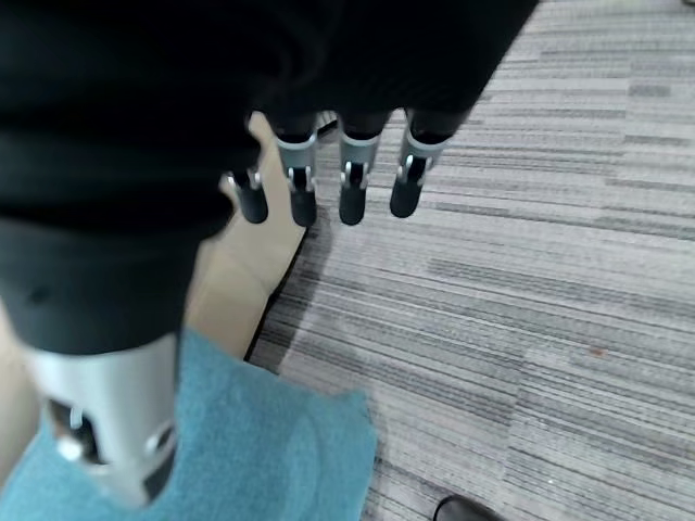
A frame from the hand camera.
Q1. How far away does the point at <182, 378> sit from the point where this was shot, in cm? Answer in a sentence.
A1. The depth of the point at <182, 378> is 27.2 cm.

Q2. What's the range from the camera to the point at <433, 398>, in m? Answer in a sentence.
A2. The distance from the camera to the point at <433, 398> is 0.471 m.

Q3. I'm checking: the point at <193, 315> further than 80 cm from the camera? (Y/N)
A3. N

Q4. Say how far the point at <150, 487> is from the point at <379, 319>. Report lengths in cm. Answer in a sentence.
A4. Measured in 3D, the distance from the point at <150, 487> to the point at <379, 319> is 48.7 cm.

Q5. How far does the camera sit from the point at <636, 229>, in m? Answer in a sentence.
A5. The camera is separated from the point at <636, 229> by 0.491 m.

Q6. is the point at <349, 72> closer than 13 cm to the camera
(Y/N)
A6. Y

